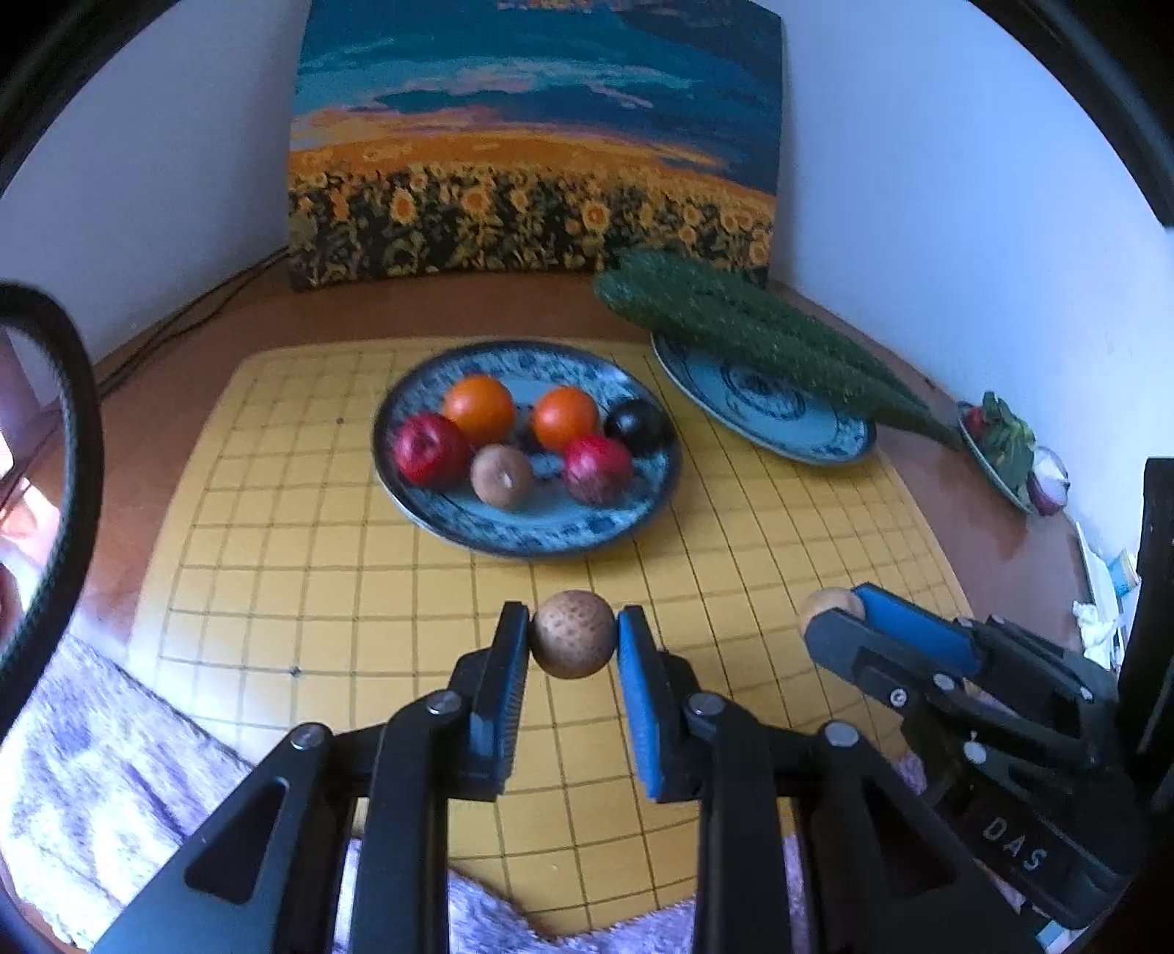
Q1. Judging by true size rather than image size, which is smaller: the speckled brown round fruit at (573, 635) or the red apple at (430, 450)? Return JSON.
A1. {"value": "speckled brown round fruit"}

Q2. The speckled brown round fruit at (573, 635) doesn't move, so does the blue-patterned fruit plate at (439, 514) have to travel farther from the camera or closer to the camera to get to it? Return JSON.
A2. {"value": "closer"}

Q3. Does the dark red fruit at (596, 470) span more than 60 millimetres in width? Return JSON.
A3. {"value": false}

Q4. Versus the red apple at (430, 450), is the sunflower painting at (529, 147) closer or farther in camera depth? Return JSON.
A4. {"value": "farther"}

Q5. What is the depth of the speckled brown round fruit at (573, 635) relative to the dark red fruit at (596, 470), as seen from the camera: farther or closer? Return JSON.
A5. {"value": "closer"}

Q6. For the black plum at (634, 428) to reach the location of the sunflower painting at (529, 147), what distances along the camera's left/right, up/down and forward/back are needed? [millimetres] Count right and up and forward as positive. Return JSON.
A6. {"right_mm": -65, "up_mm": 271, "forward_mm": 91}

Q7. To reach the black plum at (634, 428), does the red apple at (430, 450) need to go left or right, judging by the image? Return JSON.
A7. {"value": "right"}

